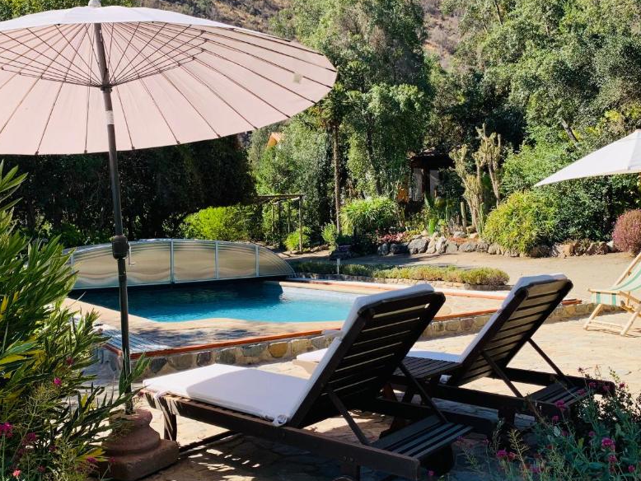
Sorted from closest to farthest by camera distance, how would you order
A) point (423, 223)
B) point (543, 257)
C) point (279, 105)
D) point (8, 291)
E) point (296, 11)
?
point (8, 291), point (279, 105), point (543, 257), point (423, 223), point (296, 11)

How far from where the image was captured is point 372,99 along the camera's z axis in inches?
907

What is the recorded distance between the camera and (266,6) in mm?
61400

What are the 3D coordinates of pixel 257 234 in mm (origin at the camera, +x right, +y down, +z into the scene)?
(-2378, -238, 24739)

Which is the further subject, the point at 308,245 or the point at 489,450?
the point at 308,245

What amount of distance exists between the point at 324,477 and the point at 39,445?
1380 millimetres

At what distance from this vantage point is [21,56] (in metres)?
3.46

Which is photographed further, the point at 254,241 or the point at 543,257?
the point at 254,241

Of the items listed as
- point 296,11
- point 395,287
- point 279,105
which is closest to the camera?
point 279,105

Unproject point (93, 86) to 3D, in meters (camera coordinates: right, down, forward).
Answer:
(-1.25, -0.85, 3.59)

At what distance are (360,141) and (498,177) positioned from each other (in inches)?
216

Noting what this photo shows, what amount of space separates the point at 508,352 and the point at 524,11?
81.3 ft

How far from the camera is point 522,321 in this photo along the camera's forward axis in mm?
3859

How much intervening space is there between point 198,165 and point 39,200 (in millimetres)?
4433

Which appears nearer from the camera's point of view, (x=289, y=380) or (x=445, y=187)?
(x=289, y=380)

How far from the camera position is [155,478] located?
3.40m

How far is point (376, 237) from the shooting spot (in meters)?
21.6

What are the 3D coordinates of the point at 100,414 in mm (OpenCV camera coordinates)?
(-1006, 798, 3028)

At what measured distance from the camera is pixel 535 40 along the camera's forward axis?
988 inches

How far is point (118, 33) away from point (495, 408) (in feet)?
9.69

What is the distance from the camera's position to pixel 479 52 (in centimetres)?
3161

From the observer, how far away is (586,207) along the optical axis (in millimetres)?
17166

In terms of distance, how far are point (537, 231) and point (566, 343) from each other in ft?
35.2
